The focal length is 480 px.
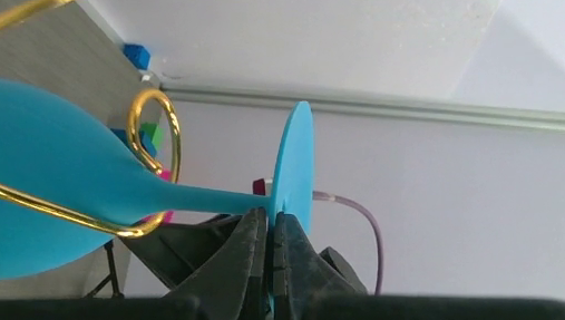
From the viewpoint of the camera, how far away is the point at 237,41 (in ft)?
2.636

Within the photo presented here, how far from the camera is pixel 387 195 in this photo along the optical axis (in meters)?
0.944

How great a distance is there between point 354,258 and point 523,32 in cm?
48.2

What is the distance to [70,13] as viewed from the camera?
2.197 ft

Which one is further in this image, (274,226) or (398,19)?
(398,19)

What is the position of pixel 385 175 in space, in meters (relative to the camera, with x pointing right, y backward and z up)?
(0.202, -0.954, -0.030)

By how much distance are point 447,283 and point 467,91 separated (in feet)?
1.161

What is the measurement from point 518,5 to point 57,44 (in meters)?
0.612

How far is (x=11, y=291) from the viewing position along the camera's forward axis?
60.8 centimetres

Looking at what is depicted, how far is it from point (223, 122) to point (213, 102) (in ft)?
0.162

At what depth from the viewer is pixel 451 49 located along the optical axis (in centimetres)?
74.6

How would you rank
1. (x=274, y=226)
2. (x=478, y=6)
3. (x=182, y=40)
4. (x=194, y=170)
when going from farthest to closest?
(x=194, y=170) → (x=182, y=40) → (x=478, y=6) → (x=274, y=226)

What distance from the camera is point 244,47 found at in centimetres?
82.4

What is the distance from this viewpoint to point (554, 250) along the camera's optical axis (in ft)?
2.897

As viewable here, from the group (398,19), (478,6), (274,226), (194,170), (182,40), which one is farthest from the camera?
(194,170)

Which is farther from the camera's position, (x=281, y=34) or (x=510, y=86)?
(x=510, y=86)

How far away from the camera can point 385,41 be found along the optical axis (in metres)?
0.746

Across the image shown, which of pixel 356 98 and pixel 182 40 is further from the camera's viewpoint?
pixel 356 98

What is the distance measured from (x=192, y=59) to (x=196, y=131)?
18.0cm

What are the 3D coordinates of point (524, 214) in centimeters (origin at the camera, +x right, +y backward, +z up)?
(45.2, -90.5, -10.2)

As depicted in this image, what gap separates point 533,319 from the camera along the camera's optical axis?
0.109 ft

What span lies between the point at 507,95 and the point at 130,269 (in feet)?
2.579

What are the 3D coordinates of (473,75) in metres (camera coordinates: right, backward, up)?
(0.323, -0.818, 0.144)
